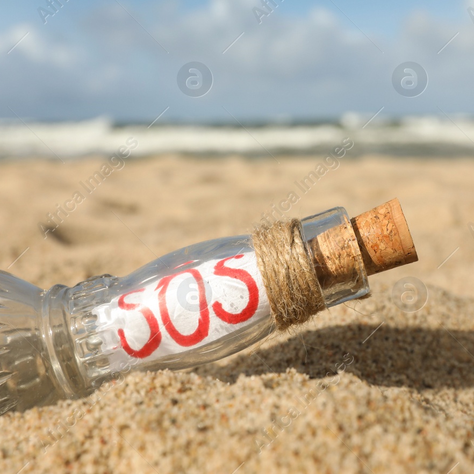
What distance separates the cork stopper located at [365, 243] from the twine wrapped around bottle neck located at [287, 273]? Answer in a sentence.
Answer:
It comes to 26 mm.
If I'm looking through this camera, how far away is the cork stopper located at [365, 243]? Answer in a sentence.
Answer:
The depth is 176 mm.
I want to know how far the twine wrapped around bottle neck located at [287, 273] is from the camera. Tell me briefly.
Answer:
Estimated at 167 mm.
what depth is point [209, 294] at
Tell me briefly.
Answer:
Estimated at 172 mm.
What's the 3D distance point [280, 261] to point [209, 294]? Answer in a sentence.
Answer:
That's roughly 23 mm.
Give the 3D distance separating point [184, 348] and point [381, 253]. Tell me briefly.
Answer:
Just about 64 mm.
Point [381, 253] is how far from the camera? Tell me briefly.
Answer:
Maybe 176 mm.
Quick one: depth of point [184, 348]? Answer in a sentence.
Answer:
It's roughly 172 mm from the lens.
